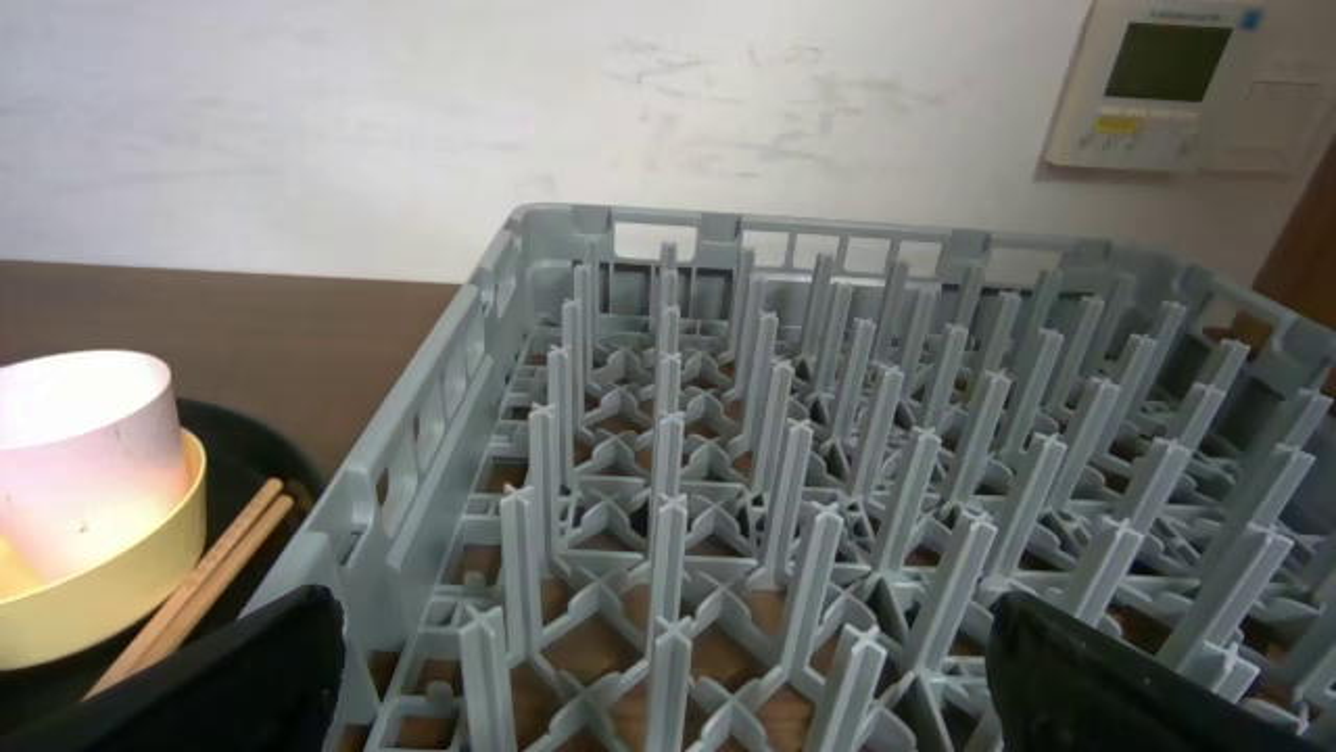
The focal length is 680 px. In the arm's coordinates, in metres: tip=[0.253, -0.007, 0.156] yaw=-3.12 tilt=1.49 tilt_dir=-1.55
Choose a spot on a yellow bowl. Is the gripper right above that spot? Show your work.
Yellow bowl: pixel (67, 615)
Spot straight below the gripper: below the picture
Gap right in the picture: about -0.216 m
Gap up in the picture: about 0.108 m
Picture right, in the arm's axes = (cos(yaw), sin(yaw)) = (cos(-3.12), sin(-3.12)) = (-1.000, -0.022)
Picture up, in the arm's axes = (-sin(yaw), cos(yaw)) = (0.022, -1.000)
Move = gap right * picture right + gap up * picture up = -0.216 * (-1.000, -0.022) + 0.108 * (0.022, -1.000) = (0.218, -0.103) m
Target = tip + move = (0.253, -0.007) + (0.218, -0.103) = (0.471, -0.110) m
Distance to move = sqrt(0.218^2 + (-0.103)^2) = 0.241 m
Lined up (within 0.02 m)? 0.241 >= 0.02, so no
